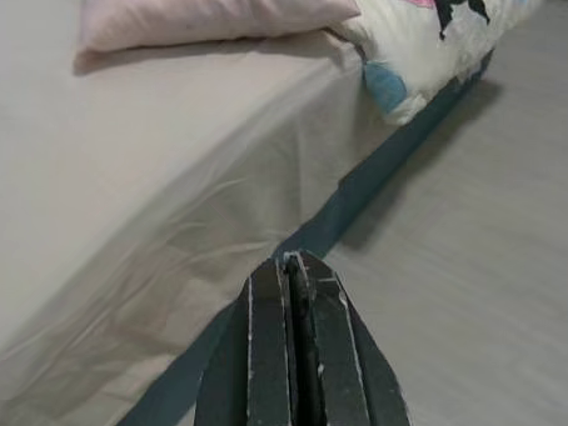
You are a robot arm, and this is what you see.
<question>Out of the surface at (269, 60) and the surface at (15, 30), which one is the farther away?</question>
<answer>The surface at (15, 30) is the more distant one.</answer>
<question>Say the depth of the surface at (197, 297). (in cm) No need to be exact.</question>
<answer>Close to 72 cm.</answer>
<question>Looking at this photo, what's the depth of the surface at (240, 252) (cm)? No need to be exact.</question>
<answer>Roughly 77 cm.</answer>
<question>Give me the range from the camera to the surface at (153, 356). (in cm) No need to be exact.</question>
<answer>It's 70 cm away.</answer>
<question>Depth of the surface at (140, 266) from the viewer (cm)? No need to be exact.</question>
<answer>Roughly 61 cm.</answer>
